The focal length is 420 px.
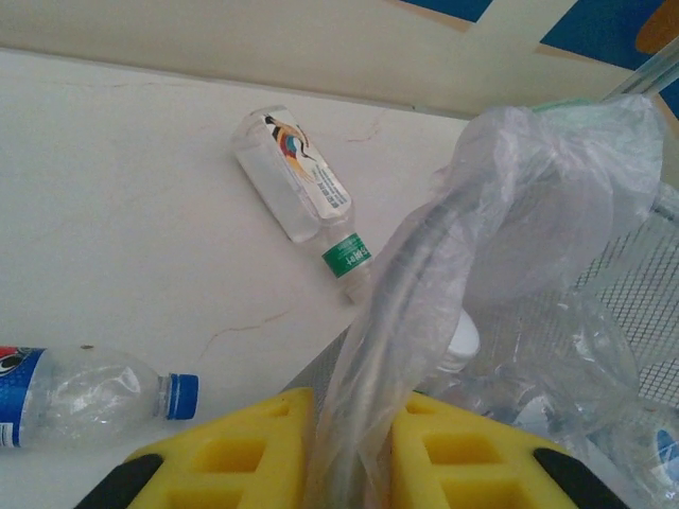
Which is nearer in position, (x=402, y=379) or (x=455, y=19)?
(x=402, y=379)

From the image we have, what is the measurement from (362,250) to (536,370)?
0.218 m

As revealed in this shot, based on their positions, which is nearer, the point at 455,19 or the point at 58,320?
the point at 58,320

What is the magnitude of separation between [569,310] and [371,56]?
0.443 m

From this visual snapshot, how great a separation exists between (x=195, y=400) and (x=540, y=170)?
10.16 inches

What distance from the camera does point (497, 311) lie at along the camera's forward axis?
0.659 feet

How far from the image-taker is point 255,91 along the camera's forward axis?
492mm

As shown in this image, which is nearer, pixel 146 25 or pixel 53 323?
pixel 53 323

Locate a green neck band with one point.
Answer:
(346,255)

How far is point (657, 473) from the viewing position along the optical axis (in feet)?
0.648

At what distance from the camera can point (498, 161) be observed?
0.109m

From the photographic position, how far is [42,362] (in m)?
0.247

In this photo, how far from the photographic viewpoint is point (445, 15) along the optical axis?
50.9cm

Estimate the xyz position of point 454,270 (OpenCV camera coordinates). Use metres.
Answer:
(0.026, 0.004, 0.093)

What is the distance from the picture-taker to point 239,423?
7.3 cm

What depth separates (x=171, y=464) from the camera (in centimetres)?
6.1

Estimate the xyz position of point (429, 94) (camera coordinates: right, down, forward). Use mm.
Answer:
(135, -242, 631)

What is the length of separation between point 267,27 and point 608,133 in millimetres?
419
